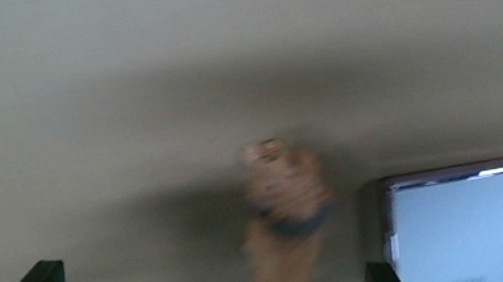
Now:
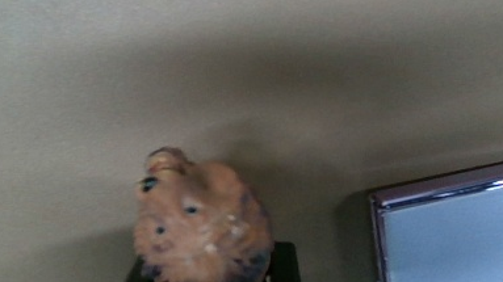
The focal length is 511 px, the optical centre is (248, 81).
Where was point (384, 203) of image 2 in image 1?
[392, 187]
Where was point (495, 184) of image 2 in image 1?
[471, 176]
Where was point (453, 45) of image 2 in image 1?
[445, 78]
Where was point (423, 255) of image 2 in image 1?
[419, 223]
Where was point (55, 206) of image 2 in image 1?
[165, 179]
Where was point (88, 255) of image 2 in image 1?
[185, 214]
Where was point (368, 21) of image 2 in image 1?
[387, 60]
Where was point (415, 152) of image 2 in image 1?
[416, 152]
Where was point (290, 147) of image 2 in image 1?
[330, 144]
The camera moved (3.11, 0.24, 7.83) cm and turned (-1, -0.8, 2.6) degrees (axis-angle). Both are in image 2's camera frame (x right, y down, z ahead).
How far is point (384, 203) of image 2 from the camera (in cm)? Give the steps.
Match in image 1: (392, 187)
Lens distortion: small
Without the rotation = (392, 187) rotated by (1, 0.8, -2.6) degrees = (404, 171)
Disparity in y = 171 - 203 = -32 px
Pixels from centre = 171 - 81 = 90 px
Depth = (focal length * move down - pixels from centre * move ahead) / disparity = (511 * 0.24 - 90 * 7.83) / (-32) = (122.64 - 704.7) / (-32) = -582.06 / (-32) = 18.2 cm
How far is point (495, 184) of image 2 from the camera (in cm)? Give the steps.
Match in image 1: (471, 176)
Lens distortion: small
Without the rotation = (471, 176) rotated by (1, 0.8, -2.6) degrees = (483, 157)
Disparity in y = 157 - 184 = -27 px
Pixels from centre = 157 - 81 = 76 px
Depth = (focal length * move down - pixels from centre * move ahead) / disparity = (511 * 0.24 - 76 * 7.83) / (-27) = (122.64 - 595.08) / (-27) = -472.44 / (-27) = 17.5 cm
